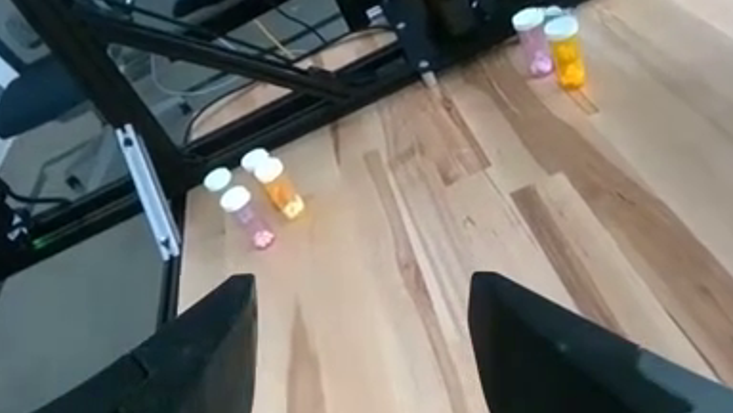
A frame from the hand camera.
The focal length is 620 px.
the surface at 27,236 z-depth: 750 millimeters
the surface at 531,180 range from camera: 512 millimeters
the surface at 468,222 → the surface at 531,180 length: 61 millimeters
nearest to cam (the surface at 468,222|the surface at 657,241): the surface at 657,241
